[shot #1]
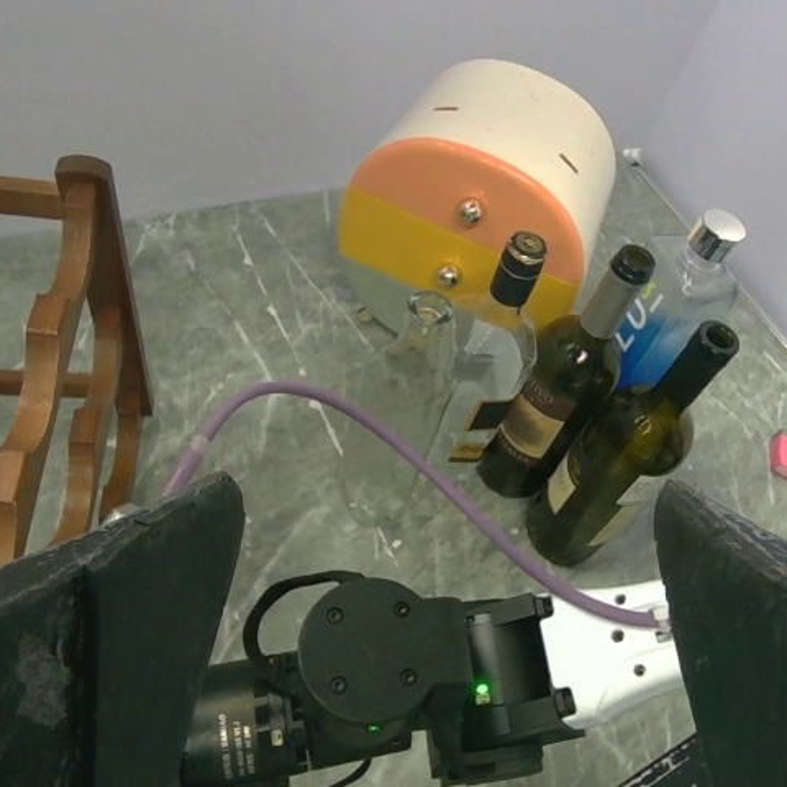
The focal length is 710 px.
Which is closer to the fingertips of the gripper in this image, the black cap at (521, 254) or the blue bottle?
the black cap

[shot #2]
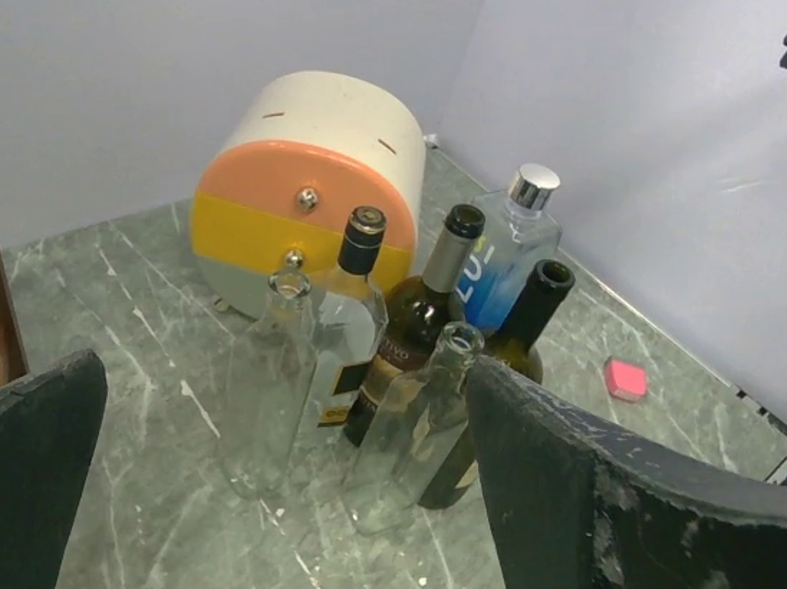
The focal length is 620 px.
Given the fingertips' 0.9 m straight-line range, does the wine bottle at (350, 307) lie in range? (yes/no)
yes

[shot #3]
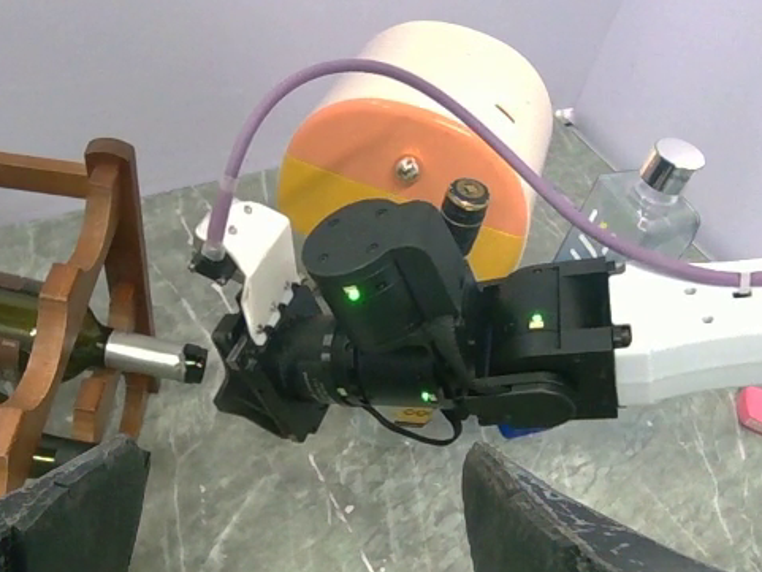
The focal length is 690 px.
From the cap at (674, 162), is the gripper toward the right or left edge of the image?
left

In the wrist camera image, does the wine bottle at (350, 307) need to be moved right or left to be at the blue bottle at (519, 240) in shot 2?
right

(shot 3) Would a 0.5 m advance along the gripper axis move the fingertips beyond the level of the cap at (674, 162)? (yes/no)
yes

